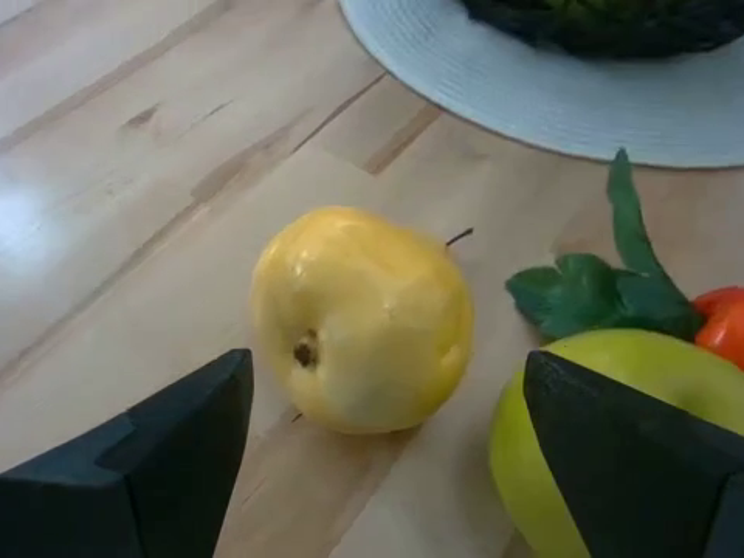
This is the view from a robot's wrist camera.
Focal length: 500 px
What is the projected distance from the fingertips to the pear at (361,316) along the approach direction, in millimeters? For the fingertips to be even with the pear at (361,316), the arm must advance 44 mm.
